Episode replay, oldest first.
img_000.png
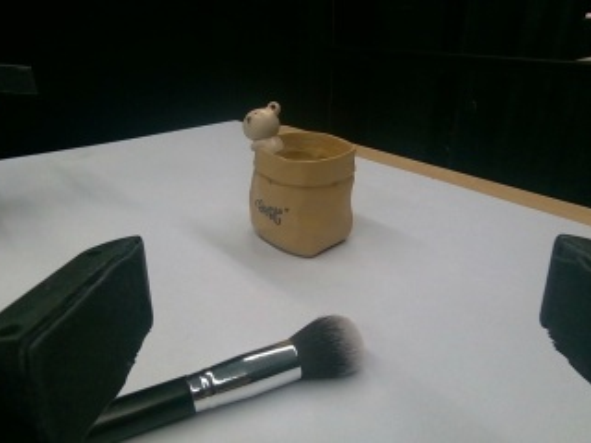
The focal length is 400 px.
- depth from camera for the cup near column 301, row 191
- 28.0 centimetres
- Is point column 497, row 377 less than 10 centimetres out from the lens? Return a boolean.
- false
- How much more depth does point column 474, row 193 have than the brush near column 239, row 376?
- 23.9 centimetres
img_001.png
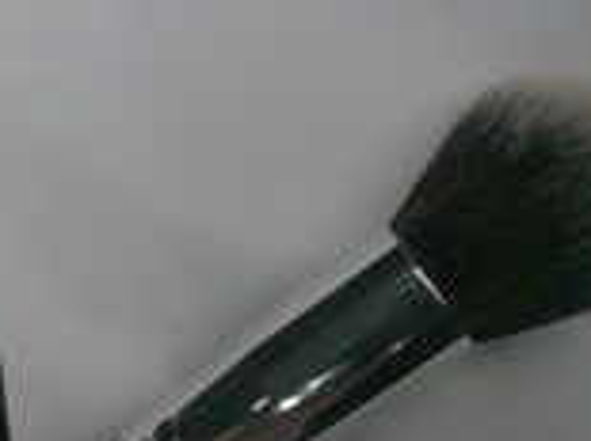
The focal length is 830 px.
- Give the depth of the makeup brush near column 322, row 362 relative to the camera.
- 11.1 centimetres
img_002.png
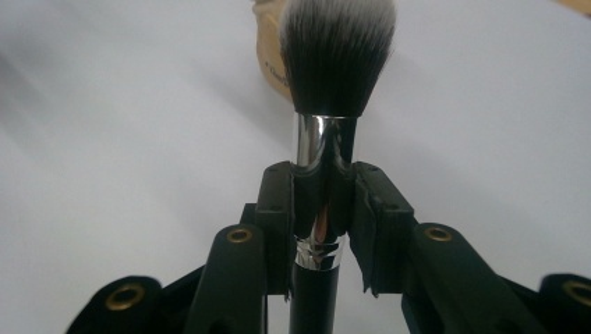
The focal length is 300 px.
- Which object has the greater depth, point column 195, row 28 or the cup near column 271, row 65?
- point column 195, row 28
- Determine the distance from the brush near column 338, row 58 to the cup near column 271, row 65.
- 15.4 centimetres
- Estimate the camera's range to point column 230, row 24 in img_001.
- 13.0 centimetres
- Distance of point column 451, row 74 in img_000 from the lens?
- 145.8 centimetres
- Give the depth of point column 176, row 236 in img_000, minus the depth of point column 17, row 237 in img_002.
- 12.1 centimetres
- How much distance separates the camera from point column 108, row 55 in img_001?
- 13.1 centimetres
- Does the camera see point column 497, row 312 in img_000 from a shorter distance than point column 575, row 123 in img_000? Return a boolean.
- true
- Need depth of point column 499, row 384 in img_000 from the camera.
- 19.7 centimetres
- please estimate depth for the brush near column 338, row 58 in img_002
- 6.8 centimetres
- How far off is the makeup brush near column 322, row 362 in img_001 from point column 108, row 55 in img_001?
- 5.9 centimetres
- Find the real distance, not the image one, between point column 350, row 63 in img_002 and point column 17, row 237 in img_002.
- 26.6 centimetres
